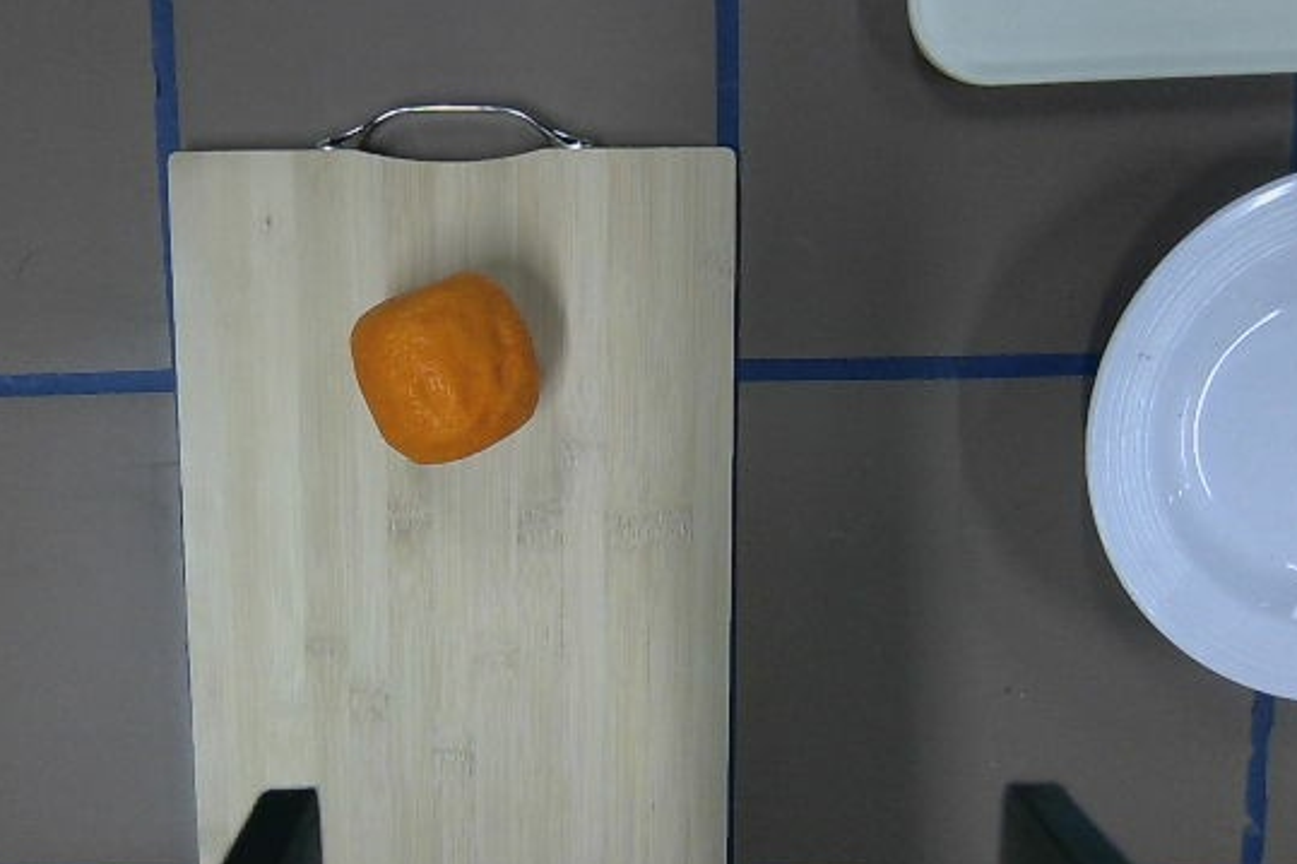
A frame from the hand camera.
* **width of the orange in scene (centimetres):** 6.7
